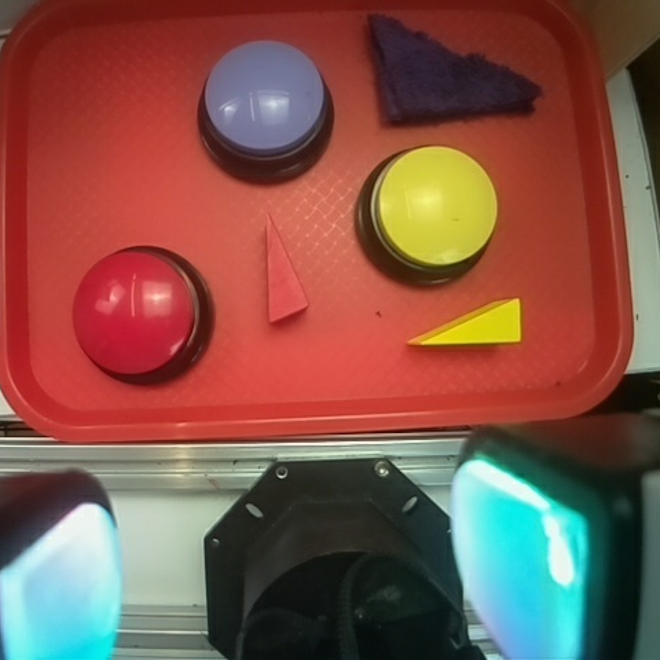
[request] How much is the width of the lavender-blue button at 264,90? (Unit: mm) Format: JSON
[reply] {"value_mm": 72}
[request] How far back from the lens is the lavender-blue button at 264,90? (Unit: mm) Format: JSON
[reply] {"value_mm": 268}
